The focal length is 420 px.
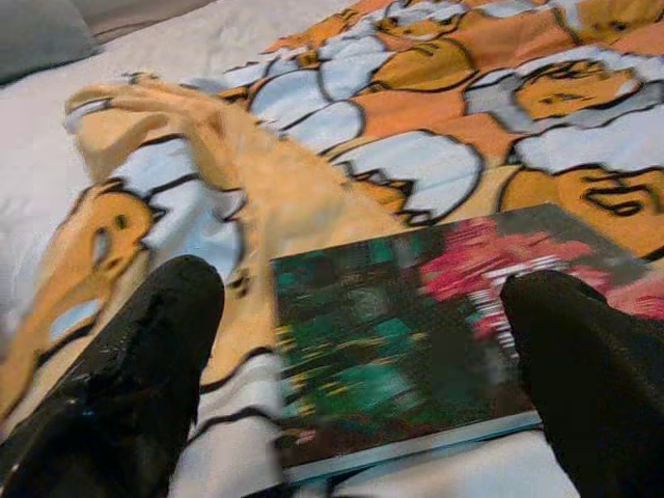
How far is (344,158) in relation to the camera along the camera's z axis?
38.4 cm

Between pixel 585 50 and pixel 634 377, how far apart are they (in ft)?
1.735

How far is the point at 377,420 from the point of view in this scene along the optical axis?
17.6 centimetres

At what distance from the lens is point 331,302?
0.782 feet

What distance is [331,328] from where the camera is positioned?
8.77 inches

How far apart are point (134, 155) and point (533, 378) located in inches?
12.61

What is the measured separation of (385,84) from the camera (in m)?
0.493

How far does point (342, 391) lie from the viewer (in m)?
0.189

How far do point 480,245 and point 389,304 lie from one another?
0.246ft

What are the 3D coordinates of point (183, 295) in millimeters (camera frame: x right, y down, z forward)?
(-29, 9, 81)

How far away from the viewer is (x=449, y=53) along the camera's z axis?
0.498 metres

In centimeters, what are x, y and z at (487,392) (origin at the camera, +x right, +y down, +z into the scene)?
(6.5, 6.1, 17.9)

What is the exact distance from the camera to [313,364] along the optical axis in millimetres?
205

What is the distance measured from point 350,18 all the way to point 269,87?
0.387m

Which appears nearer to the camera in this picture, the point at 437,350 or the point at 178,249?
the point at 437,350

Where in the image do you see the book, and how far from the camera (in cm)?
[437,333], 20.9 cm

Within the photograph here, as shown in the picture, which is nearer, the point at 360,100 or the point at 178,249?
the point at 178,249
